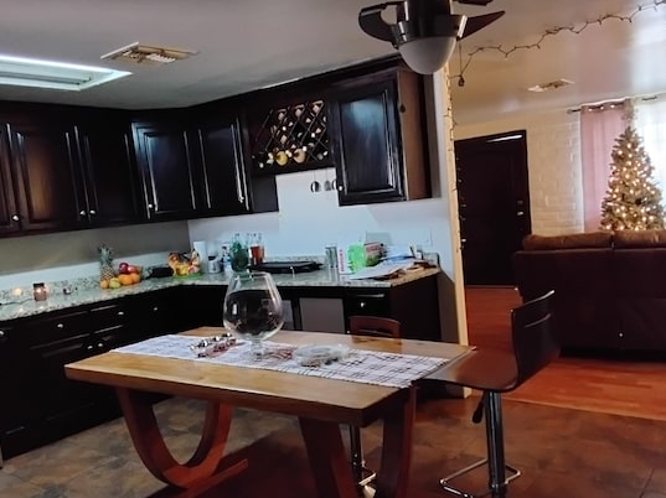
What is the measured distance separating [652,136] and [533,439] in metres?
5.19

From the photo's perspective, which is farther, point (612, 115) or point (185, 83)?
point (612, 115)

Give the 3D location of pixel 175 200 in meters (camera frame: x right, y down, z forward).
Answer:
(-1.32, -0.41, 5.03)

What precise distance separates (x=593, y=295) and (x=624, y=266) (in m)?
0.31

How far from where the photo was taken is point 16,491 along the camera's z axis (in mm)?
3194

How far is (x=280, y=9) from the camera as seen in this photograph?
2.77 metres

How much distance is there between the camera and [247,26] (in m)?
3.00

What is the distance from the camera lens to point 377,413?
171cm

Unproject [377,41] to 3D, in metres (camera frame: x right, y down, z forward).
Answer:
(0.26, -1.21, 3.51)

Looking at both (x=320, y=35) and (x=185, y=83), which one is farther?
(x=185, y=83)

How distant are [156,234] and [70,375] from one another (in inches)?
121

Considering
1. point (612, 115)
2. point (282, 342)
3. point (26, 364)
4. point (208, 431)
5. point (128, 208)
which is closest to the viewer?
point (282, 342)

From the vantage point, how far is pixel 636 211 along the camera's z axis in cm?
678

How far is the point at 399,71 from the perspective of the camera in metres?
3.85

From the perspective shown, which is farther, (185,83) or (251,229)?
(251,229)

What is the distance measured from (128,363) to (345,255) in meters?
2.11

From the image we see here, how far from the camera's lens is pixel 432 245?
4.14m

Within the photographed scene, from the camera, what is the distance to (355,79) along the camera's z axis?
13.1ft

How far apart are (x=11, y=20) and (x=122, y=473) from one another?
2332 millimetres

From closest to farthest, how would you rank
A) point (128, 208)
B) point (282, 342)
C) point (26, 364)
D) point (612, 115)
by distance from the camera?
point (282, 342), point (26, 364), point (128, 208), point (612, 115)

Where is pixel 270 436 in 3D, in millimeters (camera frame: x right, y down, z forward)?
(-377, 1144, 3623)

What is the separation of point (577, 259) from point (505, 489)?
9.58ft

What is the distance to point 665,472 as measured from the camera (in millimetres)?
2765
